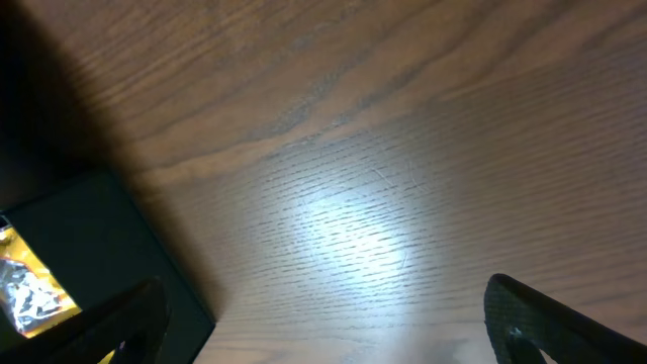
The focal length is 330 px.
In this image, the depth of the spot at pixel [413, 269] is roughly 0.234 meters.
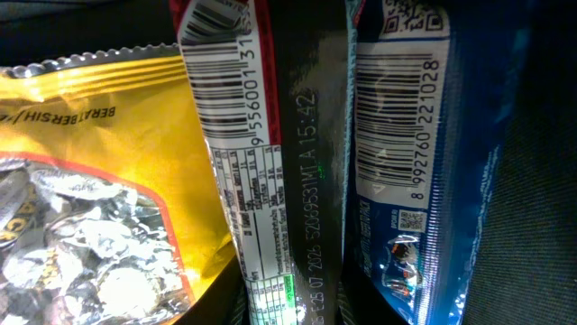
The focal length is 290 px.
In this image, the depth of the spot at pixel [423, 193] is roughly 0.065 meters.
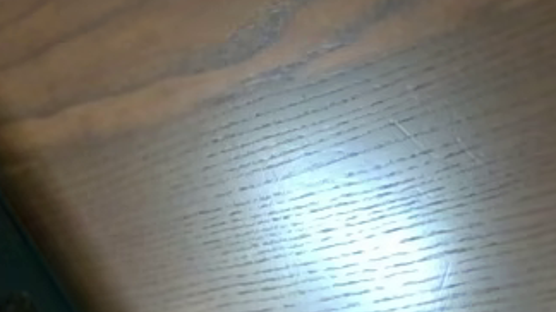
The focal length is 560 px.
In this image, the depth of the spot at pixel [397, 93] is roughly 0.204 meters.
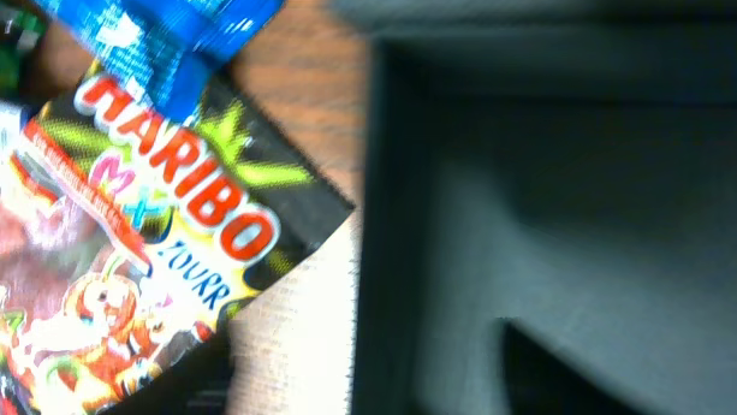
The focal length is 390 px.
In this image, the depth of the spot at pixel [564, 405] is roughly 0.062 meters.
